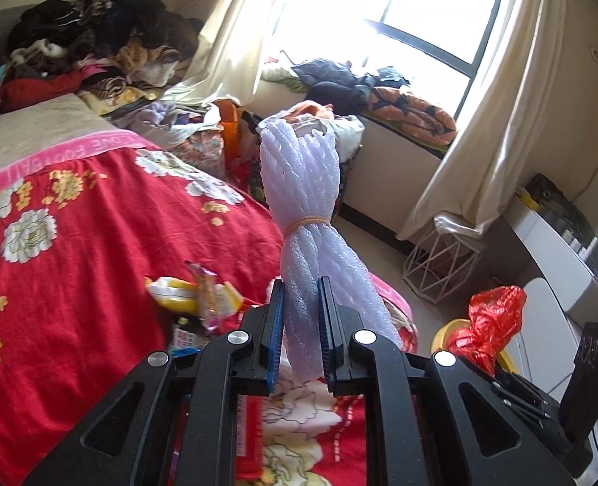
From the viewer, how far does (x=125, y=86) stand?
1.038 metres

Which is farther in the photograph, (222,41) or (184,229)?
(222,41)

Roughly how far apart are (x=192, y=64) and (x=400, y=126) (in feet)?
4.392

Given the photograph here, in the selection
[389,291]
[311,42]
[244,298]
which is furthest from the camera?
[311,42]

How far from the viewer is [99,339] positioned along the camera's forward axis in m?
0.177

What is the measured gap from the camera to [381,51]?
1625 mm

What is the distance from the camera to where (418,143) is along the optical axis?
127.8cm

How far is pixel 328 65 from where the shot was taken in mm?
1353

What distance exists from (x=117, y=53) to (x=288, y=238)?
158.6cm

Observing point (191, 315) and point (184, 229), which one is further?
point (184, 229)

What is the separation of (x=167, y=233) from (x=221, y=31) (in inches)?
59.85

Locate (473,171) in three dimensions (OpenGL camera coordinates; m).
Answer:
(0.898, 0.354, -1.085)

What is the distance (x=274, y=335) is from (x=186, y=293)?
0.199 m

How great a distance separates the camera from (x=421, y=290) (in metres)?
1.301

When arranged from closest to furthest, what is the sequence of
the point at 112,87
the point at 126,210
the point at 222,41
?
the point at 126,210, the point at 112,87, the point at 222,41

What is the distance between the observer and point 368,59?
5.575 ft

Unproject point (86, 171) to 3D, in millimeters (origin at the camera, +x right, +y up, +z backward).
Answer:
(-399, 125, -353)

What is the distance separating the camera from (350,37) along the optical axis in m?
1.662

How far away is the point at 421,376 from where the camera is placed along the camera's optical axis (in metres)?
0.066

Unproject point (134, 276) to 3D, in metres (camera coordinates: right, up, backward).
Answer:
(-0.183, -0.040, -0.246)

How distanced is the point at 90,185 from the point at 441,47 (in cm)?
235.1

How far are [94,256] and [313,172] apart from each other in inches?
11.33

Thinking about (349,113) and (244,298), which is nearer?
(244,298)
